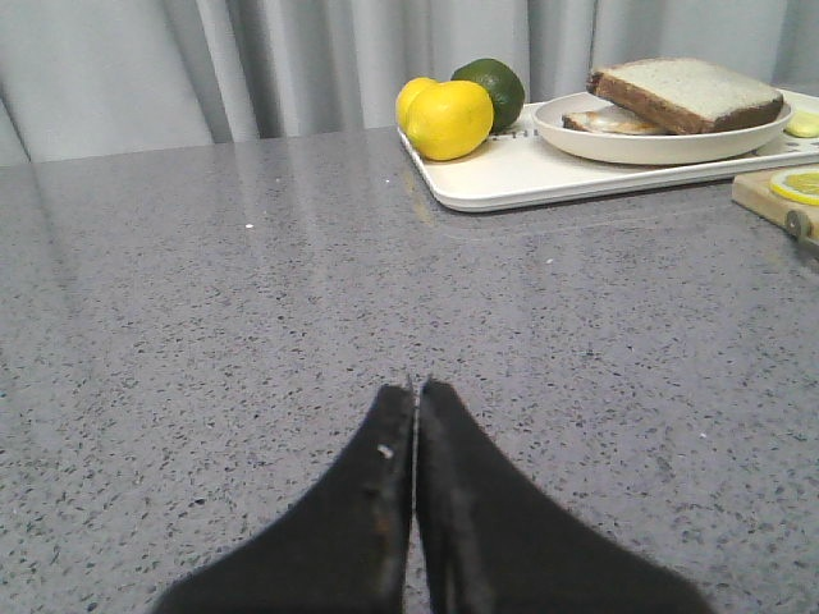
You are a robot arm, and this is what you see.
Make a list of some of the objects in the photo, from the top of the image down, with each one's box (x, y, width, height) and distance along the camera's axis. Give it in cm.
1. bread slice: [587, 58, 196, 76], 46.9 cm
2. yellow lemon: [395, 77, 43, 53], 58.4 cm
3. yellow lemon: [404, 81, 90, 80], 50.3 cm
4. white tray: [398, 90, 421, 122], 50.3 cm
5. white plate: [532, 92, 261, 73], 45.7 cm
6. bread slice: [562, 105, 106, 31], 49.8 cm
7. wooden cutting board: [732, 169, 87, 70], 38.1 cm

